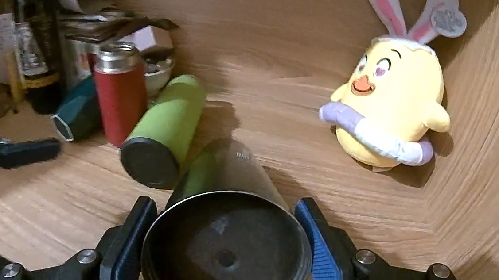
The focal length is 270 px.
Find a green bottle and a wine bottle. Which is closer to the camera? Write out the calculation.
Green bottle: pixel (153, 151), depth ~ 26.3 cm
Wine bottle: pixel (35, 12), depth ~ 30.3 cm
Depths: 26.3 < 30.3
Closer to the camera: green bottle
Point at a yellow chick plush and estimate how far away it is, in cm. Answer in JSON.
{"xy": [385, 110], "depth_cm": 27.3}
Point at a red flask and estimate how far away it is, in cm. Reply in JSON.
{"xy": [119, 68], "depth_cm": 28.4}
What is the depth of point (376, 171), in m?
0.34
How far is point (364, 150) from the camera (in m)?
0.30
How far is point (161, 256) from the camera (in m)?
0.10
